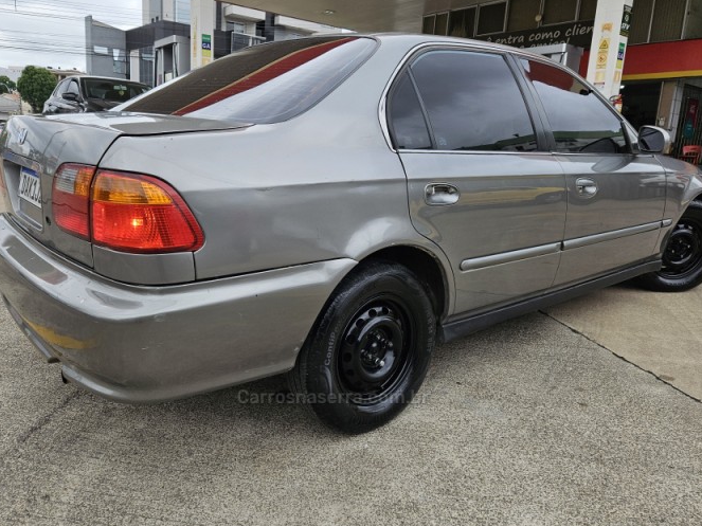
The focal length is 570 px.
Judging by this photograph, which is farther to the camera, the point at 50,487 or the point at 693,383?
the point at 693,383

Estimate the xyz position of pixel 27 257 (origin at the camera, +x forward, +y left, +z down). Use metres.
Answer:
(2.01, 1.17, -0.02)

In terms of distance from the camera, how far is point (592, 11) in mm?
15250

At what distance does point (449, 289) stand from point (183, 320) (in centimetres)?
123

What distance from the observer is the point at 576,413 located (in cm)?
254

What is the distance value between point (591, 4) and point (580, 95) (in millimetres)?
14228

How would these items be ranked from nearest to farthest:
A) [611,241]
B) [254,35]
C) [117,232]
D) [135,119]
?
[117,232] → [135,119] → [611,241] → [254,35]

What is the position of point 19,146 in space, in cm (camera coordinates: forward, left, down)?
(213, 127, -45)

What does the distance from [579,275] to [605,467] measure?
132 cm

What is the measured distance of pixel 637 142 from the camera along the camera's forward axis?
11.8 ft

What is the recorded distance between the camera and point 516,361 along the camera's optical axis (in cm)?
304

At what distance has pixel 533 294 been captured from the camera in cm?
297

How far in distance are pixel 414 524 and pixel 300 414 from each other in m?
0.77

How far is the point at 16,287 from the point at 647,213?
11.4 ft

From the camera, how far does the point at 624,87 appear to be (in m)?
14.7

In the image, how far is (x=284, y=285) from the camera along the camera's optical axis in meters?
1.82

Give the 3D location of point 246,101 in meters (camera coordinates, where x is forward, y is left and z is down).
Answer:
(2.14, 0.40, -0.62)

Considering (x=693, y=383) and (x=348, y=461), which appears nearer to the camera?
(x=348, y=461)

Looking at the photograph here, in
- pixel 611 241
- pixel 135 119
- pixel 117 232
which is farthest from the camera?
pixel 611 241

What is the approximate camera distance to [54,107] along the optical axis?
9.13 meters

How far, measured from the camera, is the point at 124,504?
1828mm

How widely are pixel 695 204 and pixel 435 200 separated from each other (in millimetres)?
2859
